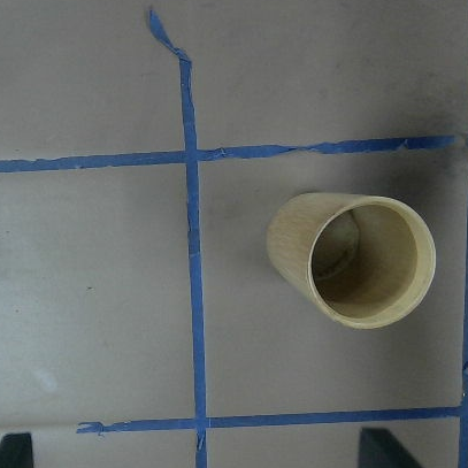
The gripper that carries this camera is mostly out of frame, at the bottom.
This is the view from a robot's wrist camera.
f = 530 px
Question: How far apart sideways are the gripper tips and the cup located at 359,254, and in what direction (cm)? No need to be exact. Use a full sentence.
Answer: In the left-right direction, the cup located at 359,254 is displaced from the claw by 16 centimeters right.

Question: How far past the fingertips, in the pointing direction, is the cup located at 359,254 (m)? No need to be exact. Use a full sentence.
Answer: Looking down the gripper's axis, the fingertips are behind the cup located at 359,254 by 0.28 meters.

